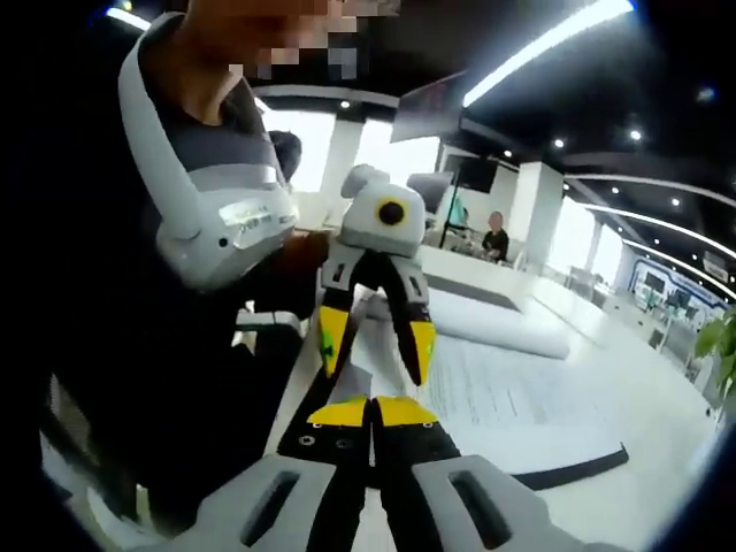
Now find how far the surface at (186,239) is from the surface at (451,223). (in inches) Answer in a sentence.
Between the surface at (451,223) and the surface at (186,239), the distance is 90.5 inches.
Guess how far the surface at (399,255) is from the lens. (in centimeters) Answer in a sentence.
The distance from the camera to the surface at (399,255) is 24.5 centimeters.
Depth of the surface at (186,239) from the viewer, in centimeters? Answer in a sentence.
The z-distance from the camera to the surface at (186,239) is 13.9 centimeters.
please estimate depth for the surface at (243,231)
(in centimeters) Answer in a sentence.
The camera sees the surface at (243,231) at a depth of 16.4 centimeters.
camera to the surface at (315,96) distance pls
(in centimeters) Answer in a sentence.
From the viewpoint of this photo, the surface at (315,96) is 341.7 centimeters away.
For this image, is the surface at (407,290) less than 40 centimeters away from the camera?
yes
